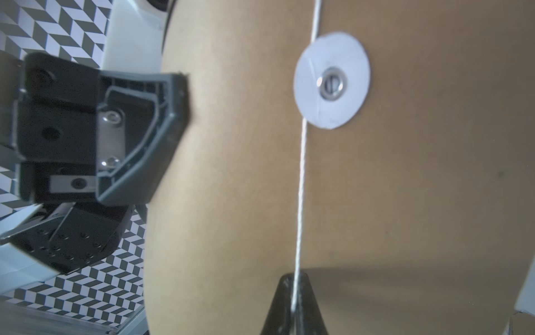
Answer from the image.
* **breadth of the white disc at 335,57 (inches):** 1
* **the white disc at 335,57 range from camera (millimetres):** 62
